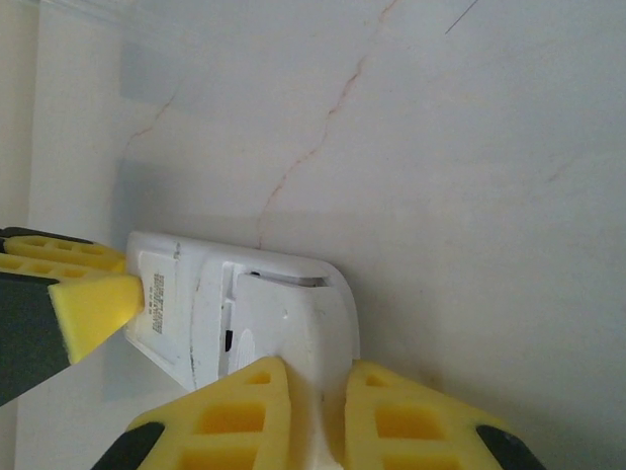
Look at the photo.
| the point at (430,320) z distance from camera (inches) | 3.5 |
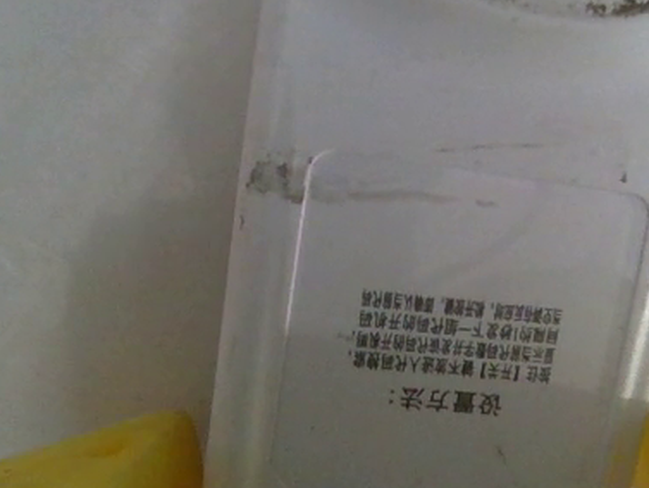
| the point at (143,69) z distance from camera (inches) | 3.4 |
